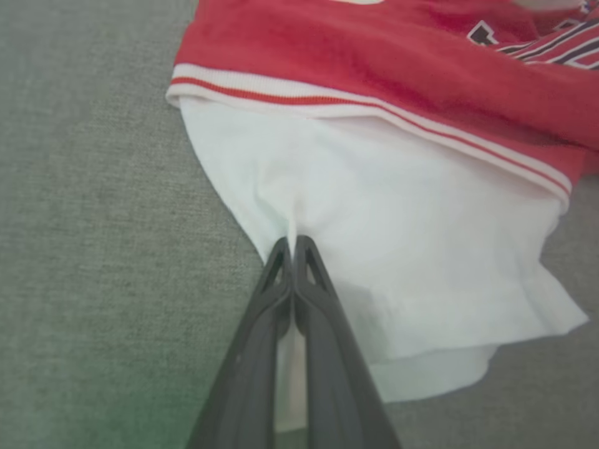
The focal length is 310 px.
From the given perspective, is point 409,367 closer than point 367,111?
Yes

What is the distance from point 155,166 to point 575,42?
198mm

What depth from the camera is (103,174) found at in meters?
0.10

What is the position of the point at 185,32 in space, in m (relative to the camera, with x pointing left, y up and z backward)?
(0.051, 0.086, -0.136)

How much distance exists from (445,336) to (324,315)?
0.06 meters

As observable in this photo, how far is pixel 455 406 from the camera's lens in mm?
96

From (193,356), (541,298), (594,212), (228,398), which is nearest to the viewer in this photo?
(228,398)

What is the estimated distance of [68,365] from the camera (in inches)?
3.12

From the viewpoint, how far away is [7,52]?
119 mm

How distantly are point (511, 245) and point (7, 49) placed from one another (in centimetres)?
22.0

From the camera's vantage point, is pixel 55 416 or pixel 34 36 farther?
pixel 34 36

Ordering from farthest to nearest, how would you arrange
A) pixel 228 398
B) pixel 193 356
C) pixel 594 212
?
pixel 594 212 → pixel 193 356 → pixel 228 398

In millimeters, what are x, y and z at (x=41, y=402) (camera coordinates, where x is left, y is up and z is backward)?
(70, -48, -75)

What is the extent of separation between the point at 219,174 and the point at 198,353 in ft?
0.21

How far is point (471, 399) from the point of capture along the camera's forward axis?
98 millimetres

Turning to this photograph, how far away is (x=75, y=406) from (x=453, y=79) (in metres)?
0.17

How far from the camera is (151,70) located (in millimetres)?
128

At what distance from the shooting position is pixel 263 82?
129 millimetres

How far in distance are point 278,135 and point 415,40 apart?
0.07 meters

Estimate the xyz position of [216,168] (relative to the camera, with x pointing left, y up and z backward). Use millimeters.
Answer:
(32, 21, -115)

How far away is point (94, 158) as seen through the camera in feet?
0.34

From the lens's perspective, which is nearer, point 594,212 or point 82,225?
point 82,225

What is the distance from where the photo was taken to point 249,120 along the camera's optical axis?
0.409ft
